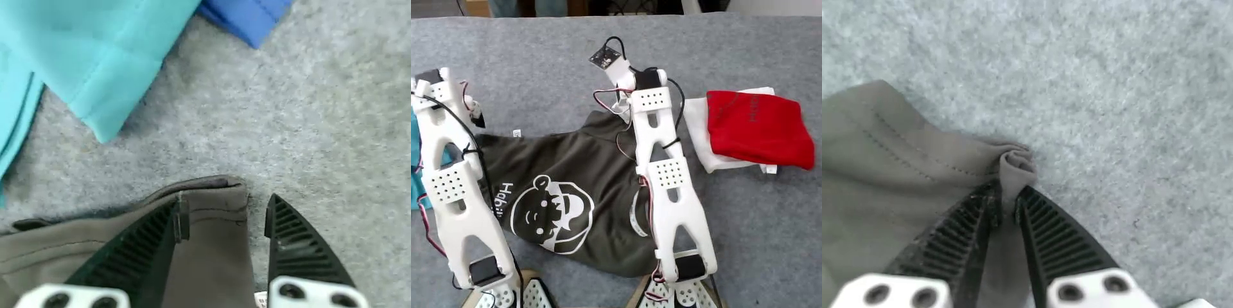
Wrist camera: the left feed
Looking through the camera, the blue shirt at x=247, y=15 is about 105 millimetres away.
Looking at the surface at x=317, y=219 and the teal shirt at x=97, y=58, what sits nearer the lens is the teal shirt at x=97, y=58.
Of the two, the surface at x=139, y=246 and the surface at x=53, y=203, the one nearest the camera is the surface at x=139, y=246.
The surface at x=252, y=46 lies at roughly 111 millimetres from the camera.
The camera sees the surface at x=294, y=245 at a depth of 94 millimetres.
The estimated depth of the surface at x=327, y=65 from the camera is 112 millimetres.
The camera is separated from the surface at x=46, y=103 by 121 millimetres.
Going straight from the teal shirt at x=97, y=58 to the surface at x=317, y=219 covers 121 millimetres.
